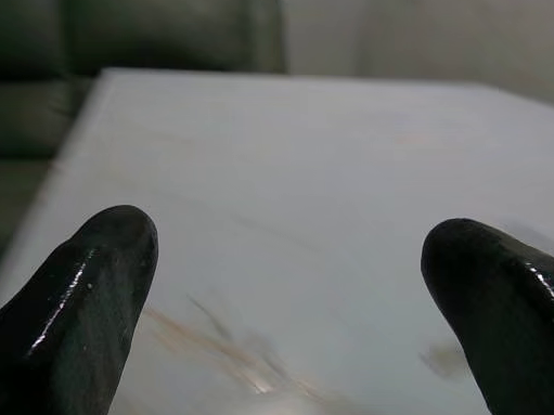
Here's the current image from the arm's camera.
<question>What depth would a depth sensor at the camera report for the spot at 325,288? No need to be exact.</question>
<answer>0.27m</answer>
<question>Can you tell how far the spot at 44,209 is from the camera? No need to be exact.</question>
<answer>0.32m</answer>
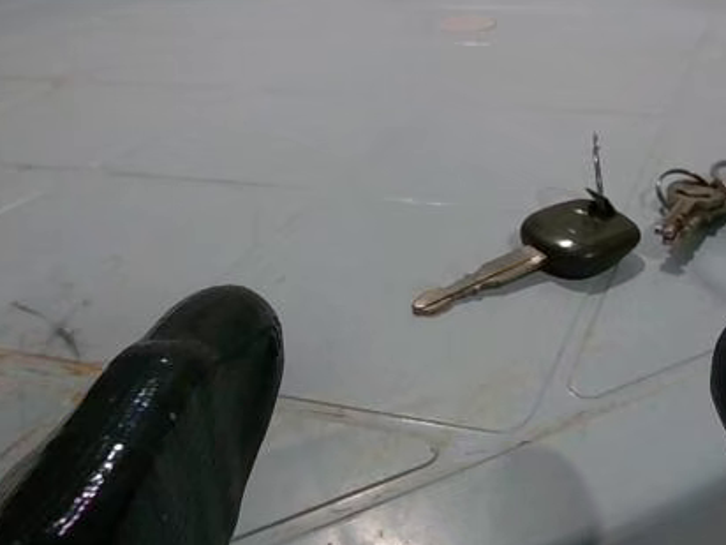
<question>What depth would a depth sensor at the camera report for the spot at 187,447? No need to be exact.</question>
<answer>0.07m</answer>
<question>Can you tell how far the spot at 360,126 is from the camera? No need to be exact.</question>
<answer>0.35m</answer>
